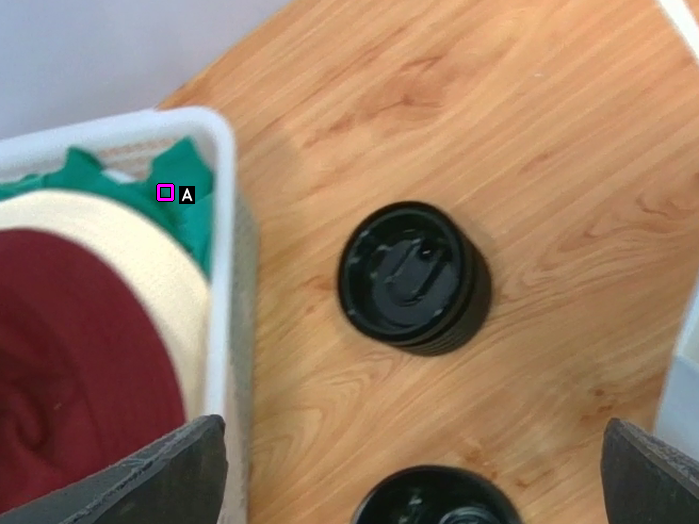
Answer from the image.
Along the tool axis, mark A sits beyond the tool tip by twenty-seven centimetres.
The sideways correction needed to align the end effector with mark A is sixteen centimetres to the left.
